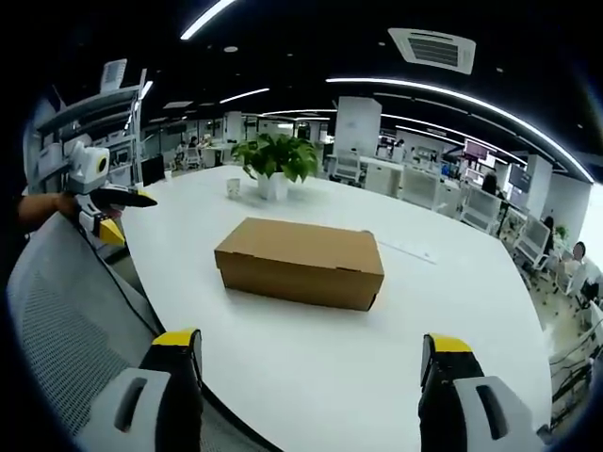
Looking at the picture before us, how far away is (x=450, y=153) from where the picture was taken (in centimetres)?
474.1

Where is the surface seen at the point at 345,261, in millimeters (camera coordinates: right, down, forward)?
(57, 34, 332)

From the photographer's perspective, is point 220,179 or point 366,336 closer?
point 366,336

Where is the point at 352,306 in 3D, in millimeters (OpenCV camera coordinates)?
(77, 120, 349)

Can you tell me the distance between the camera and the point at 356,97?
451.6 centimetres

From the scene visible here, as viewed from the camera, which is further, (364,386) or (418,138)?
(418,138)

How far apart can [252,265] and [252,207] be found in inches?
19.38

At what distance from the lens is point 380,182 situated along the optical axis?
3.034 m

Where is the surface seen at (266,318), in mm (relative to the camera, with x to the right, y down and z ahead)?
(-78, 134, 321)

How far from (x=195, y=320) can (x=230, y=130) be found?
6.799 meters

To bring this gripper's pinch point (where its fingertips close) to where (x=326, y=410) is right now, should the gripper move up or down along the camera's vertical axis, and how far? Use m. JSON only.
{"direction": "down", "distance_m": 0.163}

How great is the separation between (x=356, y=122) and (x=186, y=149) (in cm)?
528.2

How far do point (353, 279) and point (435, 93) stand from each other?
541.3 centimetres

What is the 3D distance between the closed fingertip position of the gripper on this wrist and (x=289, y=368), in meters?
0.177

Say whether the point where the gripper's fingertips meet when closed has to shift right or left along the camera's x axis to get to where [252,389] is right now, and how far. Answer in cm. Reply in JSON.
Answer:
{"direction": "left", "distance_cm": 9.1}

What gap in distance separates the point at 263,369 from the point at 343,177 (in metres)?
3.533

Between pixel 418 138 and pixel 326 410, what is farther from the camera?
pixel 418 138

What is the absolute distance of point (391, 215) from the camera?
83.2 centimetres

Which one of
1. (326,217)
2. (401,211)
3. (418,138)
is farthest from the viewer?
(418,138)

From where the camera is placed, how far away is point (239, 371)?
22.7 cm

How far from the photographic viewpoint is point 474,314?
1.073 ft

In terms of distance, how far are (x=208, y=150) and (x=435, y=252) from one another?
633.9 centimetres

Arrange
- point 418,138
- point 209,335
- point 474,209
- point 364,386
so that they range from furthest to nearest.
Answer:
1. point 418,138
2. point 474,209
3. point 209,335
4. point 364,386

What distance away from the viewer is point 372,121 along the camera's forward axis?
4.740 metres

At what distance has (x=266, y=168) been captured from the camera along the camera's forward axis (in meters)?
0.689

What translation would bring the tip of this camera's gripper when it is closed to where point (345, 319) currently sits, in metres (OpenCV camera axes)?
(0.049, 0.084, 0.205)

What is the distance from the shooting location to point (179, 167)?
475.9 centimetres
